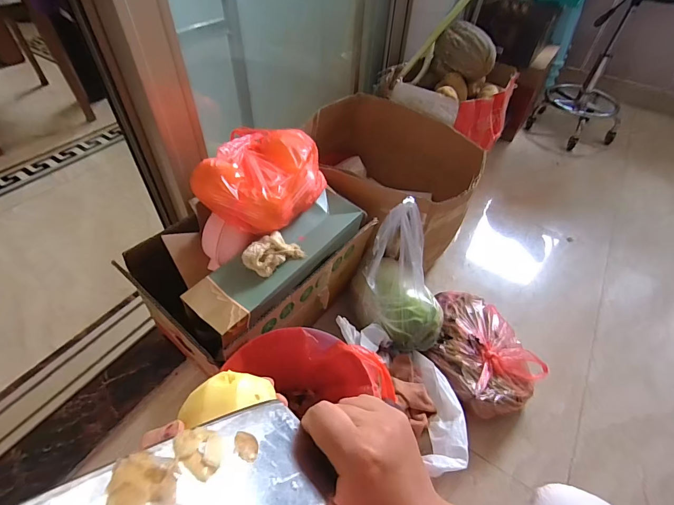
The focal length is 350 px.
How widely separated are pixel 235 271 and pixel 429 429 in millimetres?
448

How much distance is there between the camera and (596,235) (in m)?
1.224

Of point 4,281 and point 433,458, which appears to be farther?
point 4,281

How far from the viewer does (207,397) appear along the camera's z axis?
0.272 m

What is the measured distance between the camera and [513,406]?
2.407 ft

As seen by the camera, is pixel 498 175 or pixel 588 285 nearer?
pixel 588 285

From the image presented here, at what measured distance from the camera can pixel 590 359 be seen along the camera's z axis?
2.939 ft

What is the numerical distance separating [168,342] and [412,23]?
132.3 cm

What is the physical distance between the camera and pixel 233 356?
57.4cm

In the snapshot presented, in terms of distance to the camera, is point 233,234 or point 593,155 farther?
point 593,155

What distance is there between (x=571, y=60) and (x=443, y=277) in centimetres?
183.1

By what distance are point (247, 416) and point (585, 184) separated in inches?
61.11

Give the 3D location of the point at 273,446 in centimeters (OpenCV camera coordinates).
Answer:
(-4.3, 13.2, 24.1)

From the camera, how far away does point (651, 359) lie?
2.954 ft

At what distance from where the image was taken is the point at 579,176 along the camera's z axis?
4.591ft

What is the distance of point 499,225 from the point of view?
4.385 feet

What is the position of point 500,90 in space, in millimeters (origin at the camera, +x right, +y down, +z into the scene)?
(527, -524, 1145)

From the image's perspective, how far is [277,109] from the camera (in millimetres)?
999

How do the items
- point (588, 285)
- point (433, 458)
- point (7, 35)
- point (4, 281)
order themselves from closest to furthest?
point (433, 458), point (4, 281), point (588, 285), point (7, 35)

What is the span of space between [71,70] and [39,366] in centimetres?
120.7

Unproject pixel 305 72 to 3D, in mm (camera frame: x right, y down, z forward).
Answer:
(-93, -524, 1032)

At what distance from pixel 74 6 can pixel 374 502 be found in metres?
0.738

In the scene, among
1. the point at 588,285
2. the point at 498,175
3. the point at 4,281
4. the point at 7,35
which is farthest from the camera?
the point at 7,35
